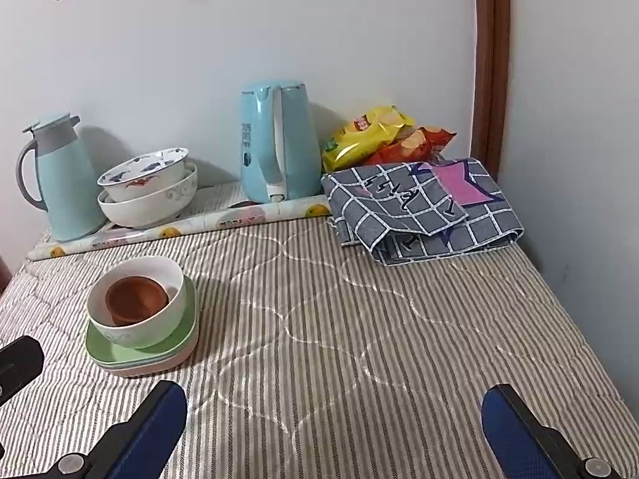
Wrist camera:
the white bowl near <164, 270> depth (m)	0.416
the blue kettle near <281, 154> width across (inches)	5.0
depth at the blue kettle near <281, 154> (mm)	575
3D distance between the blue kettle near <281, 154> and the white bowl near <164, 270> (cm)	27.3
